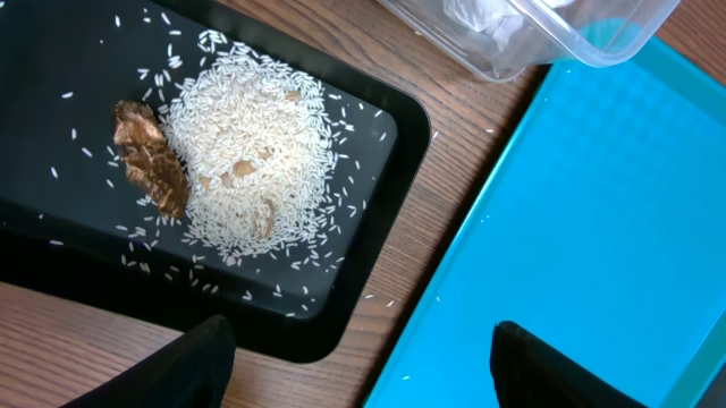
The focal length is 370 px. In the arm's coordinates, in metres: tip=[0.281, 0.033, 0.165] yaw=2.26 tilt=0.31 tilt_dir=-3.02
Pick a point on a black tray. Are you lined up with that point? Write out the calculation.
Black tray: pixel (59, 60)
Where the gripper would land: (320, 206)
Gap right in the image ≈ -0.153 m
Gap up in the image ≈ 0.091 m
Image right, in the arm's axes = (cos(yaw), sin(yaw)) = (cos(2.26), sin(2.26)) = (-0.636, 0.772)
Image up, in the arm's axes = (-sin(yaw), cos(yaw)) = (-0.772, -0.636)
Move = gap right × image right + gap up × image up = -0.153 × (-0.636, 0.772) + 0.091 × (-0.772, -0.636) = (0.027, -0.176) m
Goal = tip + move = (0.281, 0.033) + (0.027, -0.176) = (0.308, -0.143) m
Distance to move = √(0.027² + (-0.176)²) = 0.178 m
Lined up (within 0.02 m)? 0.178 ≥ 0.02, so no
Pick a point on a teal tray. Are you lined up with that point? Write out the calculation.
Teal tray: pixel (585, 256)
Where the gripper would land: (320, 206)
Gap right in the image ≈ 0.219 m
Gap up in the image ≈ -0.047 m
Image right, in the arm's axes = (cos(yaw), sin(yaw)) = (cos(2.26), sin(2.26)) = (-0.636, 0.772)
Image up, in the arm's axes = (-sin(yaw), cos(yaw)) = (-0.772, -0.636)
Move = gap right × image right + gap up × image up = 0.219 × (-0.636, 0.772) + (-0.047) × (-0.772, -0.636) = (-0.103, 0.199) m
Goal = tip + move = (0.281, 0.033) + (-0.103, 0.199) = (0.178, 0.232) m
Distance to move = √((-0.103)² + 0.199²) = 0.224 m
Lined up (within 0.02 m)? 0.224 ≥ 0.02, so no
